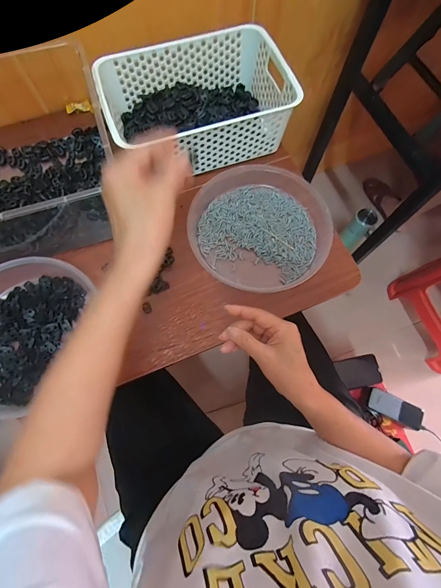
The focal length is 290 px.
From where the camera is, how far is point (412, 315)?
987 mm

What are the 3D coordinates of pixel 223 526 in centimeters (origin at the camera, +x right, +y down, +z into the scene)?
(0.3, 19.6, 24.6)

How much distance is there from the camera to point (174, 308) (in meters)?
0.477

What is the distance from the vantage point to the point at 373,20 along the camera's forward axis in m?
0.588

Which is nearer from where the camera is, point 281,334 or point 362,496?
point 362,496

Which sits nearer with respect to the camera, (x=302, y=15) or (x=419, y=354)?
(x=302, y=15)

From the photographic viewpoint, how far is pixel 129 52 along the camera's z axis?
49.9cm

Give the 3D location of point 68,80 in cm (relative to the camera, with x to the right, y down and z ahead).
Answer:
(-30.0, -42.0, 57.2)

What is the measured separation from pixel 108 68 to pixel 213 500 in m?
0.664

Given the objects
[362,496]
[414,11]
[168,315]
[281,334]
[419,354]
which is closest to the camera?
[362,496]

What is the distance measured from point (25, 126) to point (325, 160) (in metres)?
0.999

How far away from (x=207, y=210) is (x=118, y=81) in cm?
28.6

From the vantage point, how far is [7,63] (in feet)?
1.703

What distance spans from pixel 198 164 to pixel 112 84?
217 millimetres

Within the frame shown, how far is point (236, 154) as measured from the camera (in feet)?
1.740

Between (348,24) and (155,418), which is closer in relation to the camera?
(155,418)

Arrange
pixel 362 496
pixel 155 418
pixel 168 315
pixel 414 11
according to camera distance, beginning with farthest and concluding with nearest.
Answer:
pixel 414 11 → pixel 155 418 → pixel 168 315 → pixel 362 496

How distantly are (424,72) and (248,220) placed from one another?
0.470 m

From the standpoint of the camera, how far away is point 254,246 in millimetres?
495

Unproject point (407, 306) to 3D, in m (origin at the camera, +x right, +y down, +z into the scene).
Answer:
(0.645, 0.043, 1.003)

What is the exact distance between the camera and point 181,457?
20.24 inches

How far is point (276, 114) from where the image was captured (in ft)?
1.555

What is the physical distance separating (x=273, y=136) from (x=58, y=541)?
1.926ft
